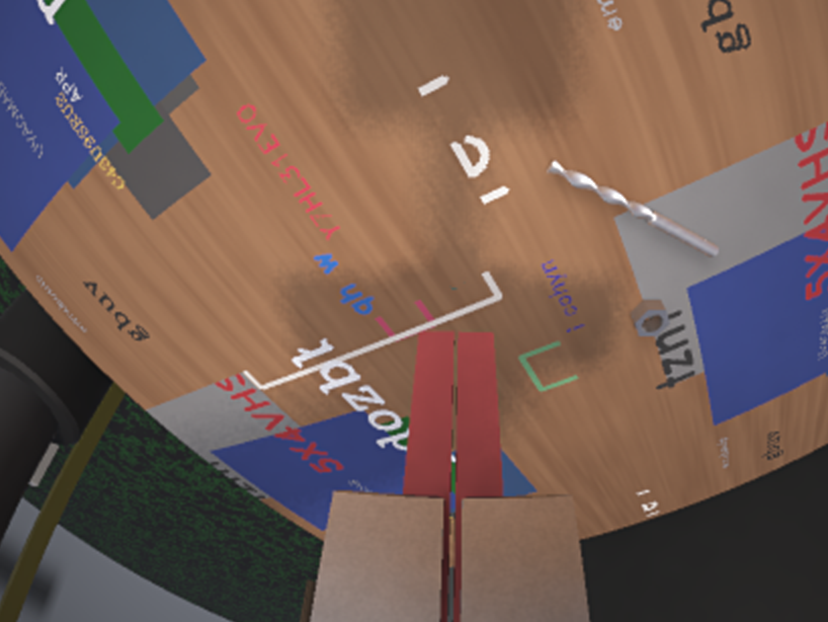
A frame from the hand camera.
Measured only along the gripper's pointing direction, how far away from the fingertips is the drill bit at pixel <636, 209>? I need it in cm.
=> 5.1 cm
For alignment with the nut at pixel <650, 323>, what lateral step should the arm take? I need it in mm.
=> 75 mm to the right
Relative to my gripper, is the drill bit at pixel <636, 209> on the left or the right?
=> right
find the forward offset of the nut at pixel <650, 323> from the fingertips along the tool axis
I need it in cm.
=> 5.2 cm
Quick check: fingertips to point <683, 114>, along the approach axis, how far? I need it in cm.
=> 5.4 cm
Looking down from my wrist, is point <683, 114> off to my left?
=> no
